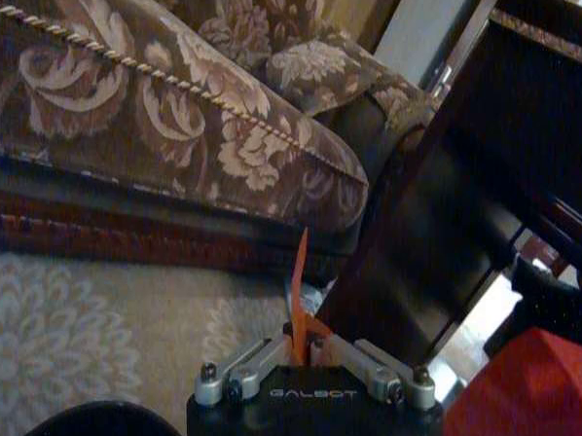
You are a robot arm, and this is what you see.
Guess how far the spot at pixel (249, 150) is from the lens. Tell me briefly.
Seen from the camera, the spot at pixel (249, 150) lies at a depth of 72.0 cm.
Guess how far the spot at pixel (396, 99) is from the lens. Tell me briefly.
Seen from the camera, the spot at pixel (396, 99) lies at a depth of 117.5 cm.
Guess how far the spot at pixel (562, 24) is from the lens. Tell me briefly.
Seen from the camera, the spot at pixel (562, 24) lies at a depth of 44.6 cm.
Guess how far the spot at pixel (467, 95) is from the lens. Tell me briefly.
Seen from the camera, the spot at pixel (467, 95) lies at a depth of 52.4 cm.
Guess how far the spot at pixel (104, 22) is from the lens. Tell me briefly.
Seen from the camera, the spot at pixel (104, 22) lies at a depth of 49.4 cm.
